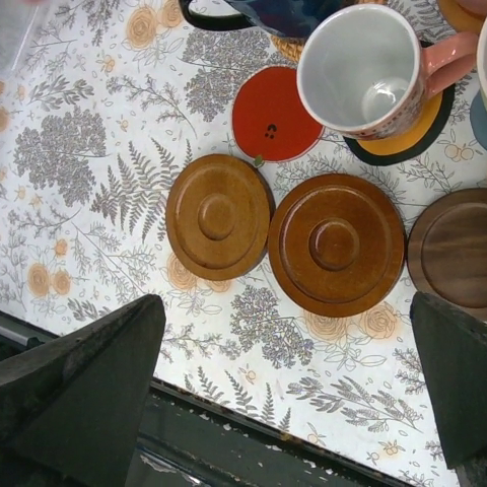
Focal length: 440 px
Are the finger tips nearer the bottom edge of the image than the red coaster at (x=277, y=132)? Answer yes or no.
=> Yes
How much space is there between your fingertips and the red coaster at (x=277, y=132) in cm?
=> ~23.9 centimeters
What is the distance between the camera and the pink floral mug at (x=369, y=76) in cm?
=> ~30.3 centimeters
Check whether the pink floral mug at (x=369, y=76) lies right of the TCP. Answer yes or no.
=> Yes
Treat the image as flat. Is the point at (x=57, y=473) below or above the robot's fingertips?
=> Below
